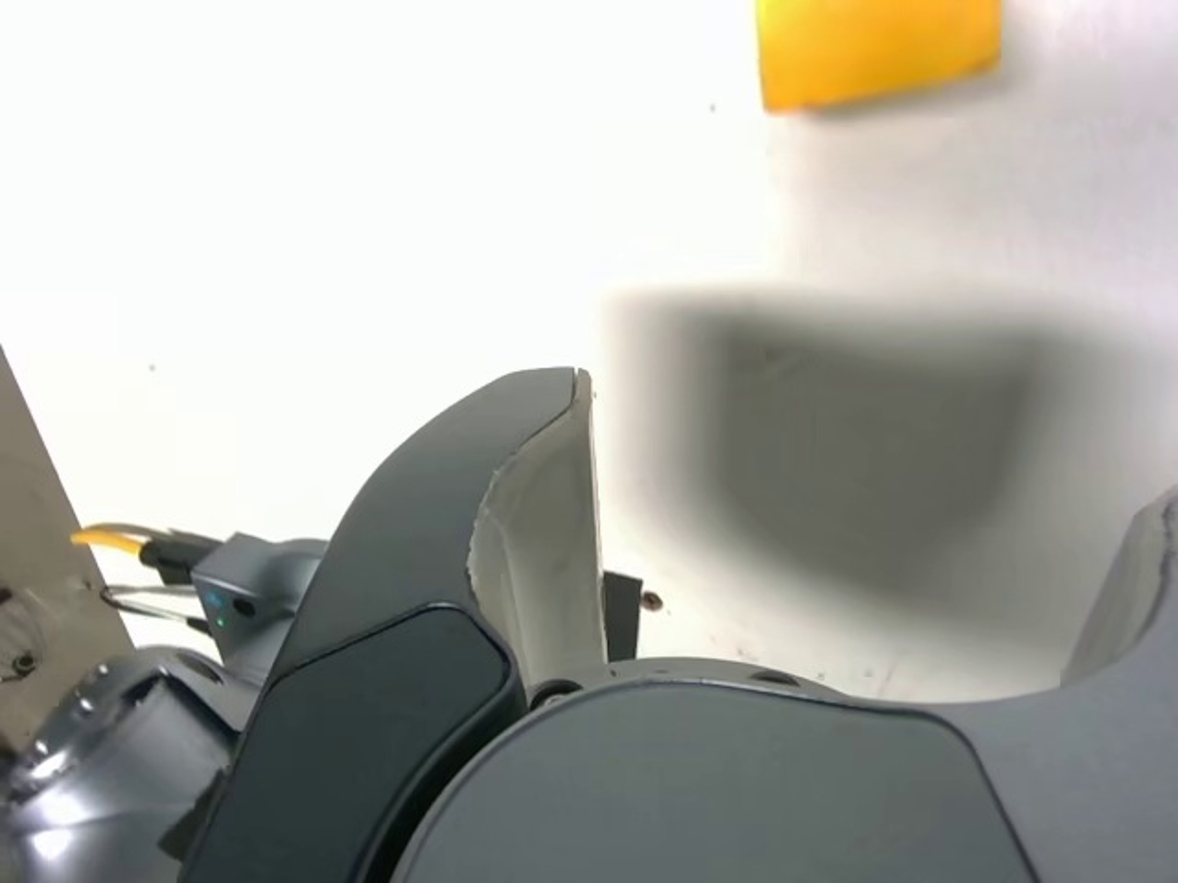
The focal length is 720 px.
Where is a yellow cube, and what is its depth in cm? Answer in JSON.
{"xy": [882, 48], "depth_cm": 12.6}
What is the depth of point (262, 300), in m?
0.255
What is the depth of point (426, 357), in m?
0.245
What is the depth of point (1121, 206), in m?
0.161
